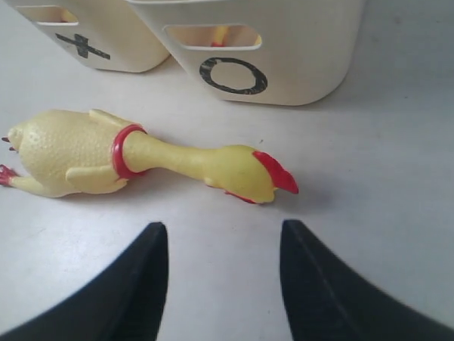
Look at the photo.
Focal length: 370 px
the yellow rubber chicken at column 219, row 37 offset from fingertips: 0.0 cm left, 4.5 cm up, 29.2 cm forward
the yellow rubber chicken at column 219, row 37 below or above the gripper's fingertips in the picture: above
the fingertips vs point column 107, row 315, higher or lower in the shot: higher
